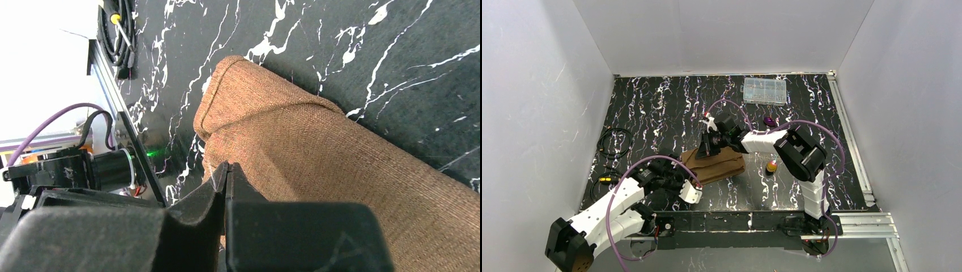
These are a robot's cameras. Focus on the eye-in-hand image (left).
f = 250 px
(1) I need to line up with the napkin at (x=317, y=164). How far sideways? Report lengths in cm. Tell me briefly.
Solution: Best guess: 5.1cm to the right.
